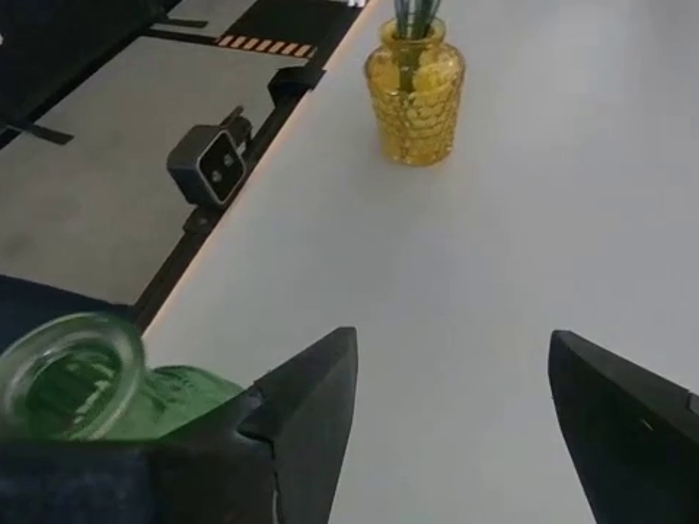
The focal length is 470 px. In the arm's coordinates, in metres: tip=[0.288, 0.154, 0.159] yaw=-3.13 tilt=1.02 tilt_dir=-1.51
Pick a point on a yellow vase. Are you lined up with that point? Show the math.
Yellow vase: at (414, 88)
Where the gripper would land if it went straight down: (461, 499)
Offset right in the picture ~ -0.017 m
Offset up in the picture ~ 0.252 m
Picture right, in the arm's axes = (cos(yaw), sin(yaw)) = (cos(-3.13), sin(-3.13)) = (-1.000, -0.012)
Picture up, in the arm's axes = (-sin(yaw), cos(yaw)) = (0.012, -1.000)
Move = offset right * picture right + offset up * picture up = -0.017 * (-1.000, -0.012) + 0.252 * (0.012, -1.000) = (0.020, -0.252) m
Goal = tip + move = (0.288, 0.154) + (0.020, -0.252) = (0.308, -0.098) m
Distance to move = sqrt(0.020**2 + (-0.252)**2) = 0.253 m
Lined up (within 0.02 m)? 0.253 >= 0.02, so no
